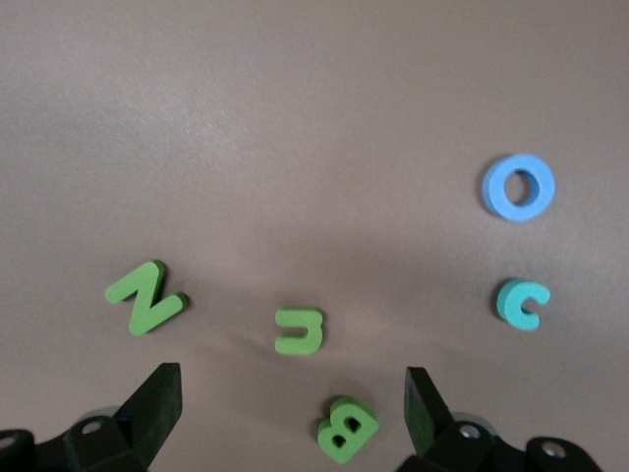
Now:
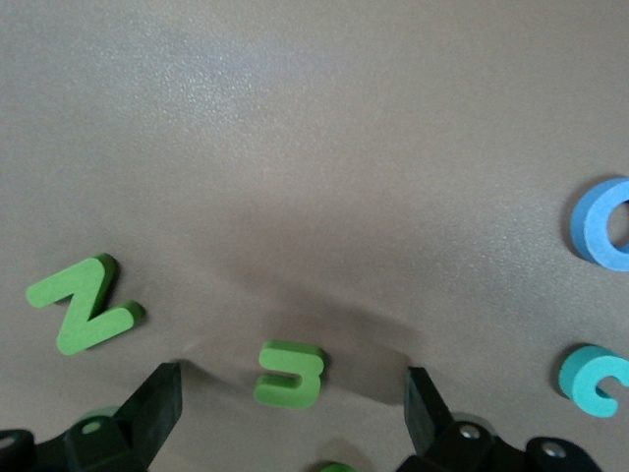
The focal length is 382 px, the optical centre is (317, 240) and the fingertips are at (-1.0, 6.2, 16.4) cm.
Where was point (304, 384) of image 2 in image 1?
[310, 334]
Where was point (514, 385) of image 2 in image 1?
[466, 317]
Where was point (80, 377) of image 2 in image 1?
[149, 350]
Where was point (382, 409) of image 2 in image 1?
[372, 348]
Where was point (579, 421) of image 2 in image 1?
[516, 337]
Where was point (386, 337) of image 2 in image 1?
[367, 294]
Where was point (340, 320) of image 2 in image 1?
[331, 285]
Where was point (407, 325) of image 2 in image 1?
[380, 284]
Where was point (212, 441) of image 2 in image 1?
[248, 388]
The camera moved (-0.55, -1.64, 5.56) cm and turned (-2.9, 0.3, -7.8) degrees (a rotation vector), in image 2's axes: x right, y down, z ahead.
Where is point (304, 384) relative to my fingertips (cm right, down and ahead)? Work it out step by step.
In image 1: (310, 334)
Lens distortion: small
Without the rotation = (310, 334) rotated by (2.9, -0.3, 7.8) degrees = (297, 312)
Shift in y = 312 - 384 = -72 px
Pixels from centre = 312 - 240 = 72 px
Depth = (focal length × move down - pixels from centre × move ahead) / shift = (382 × (-1.64) - 72 × 5.56) / (-72) = (-626.48 - 400.32) / (-72) = -1026.8 / (-72) = 14.3 cm
Right of the camera = (x - centre x) × depth / focal length = (304 - 317) × 14.3 / 382 = -0.5 cm
Down from the camera = (y - centre y) × depth / focal length = (384 - 240) × 14.3 / 382 = 5.4 cm
Offset = (right, down, depth) - fingertips = (-0.5, 5.4, 14.3) - (-1.0, 6.2, 16.4) = (0.5, -0.8, -2.1) cm
Between the fingers? yes
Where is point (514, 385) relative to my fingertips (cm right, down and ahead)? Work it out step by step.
In image 1: (466, 317)
Lens distortion: small
Without the rotation = (466, 317) rotated by (2.9, -0.3, 7.8) degrees = (452, 316)
Shift in y = 316 - 385 = -69 px
Pixels from centre = 316 - 240 = 76 px
Depth = (focal length × move down - pixels from centre × move ahead) / shift = (382 × (-1.64) - 76 × 5.56) / (-69) = (-626.48 - 422.56) / (-69) = -1049.04 / (-69) = 15.2 cm
Right of the camera = (x - centre x) × depth / focal length = (514 - 317) × 15.2 / 382 = 7.8 cm
Down from the camera = (y - centre y) × depth / focal length = (385 - 240) × 15.2 / 382 = 5.8 cm
Offset = (right, down, depth) - fingertips = (7.8, 5.8, 15.2) - (-1.0, 6.2, 16.4) = (8.8, -0.4, -1.2) cm
Between the fingers? no
